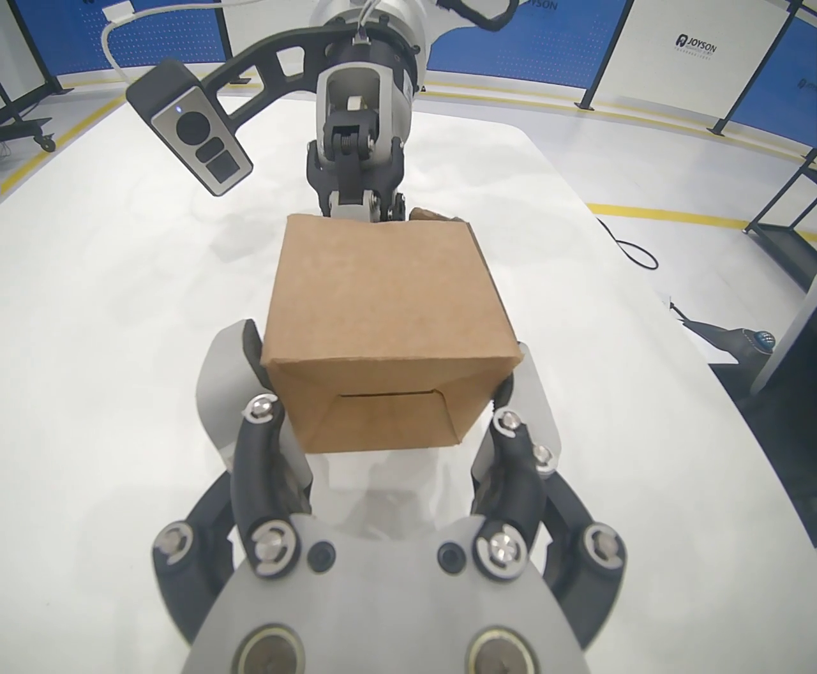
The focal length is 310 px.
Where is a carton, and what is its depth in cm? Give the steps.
Location: (383, 300)
Edges: (264, 332), (517, 342)
Span in the image = sqrt((517 - 264)**2 + (342 - 332)**2) = 253 px
True span ~ 7.9 cm
Depth = focal length * true span / span in the image = 310 * 7.9 / 253 = 9.7 cm
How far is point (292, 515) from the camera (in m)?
0.06
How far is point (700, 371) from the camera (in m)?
0.21
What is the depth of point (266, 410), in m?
0.08
